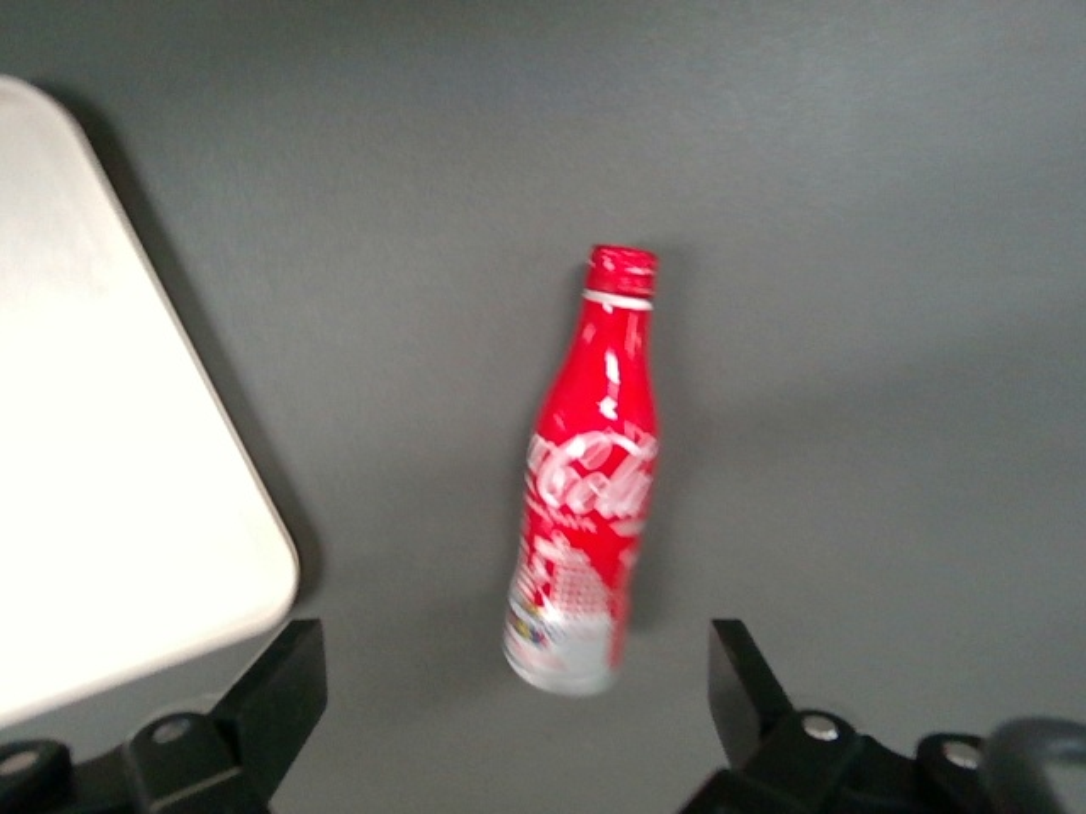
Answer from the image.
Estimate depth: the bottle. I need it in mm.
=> 261
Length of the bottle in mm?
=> 191
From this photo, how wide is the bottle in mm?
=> 54
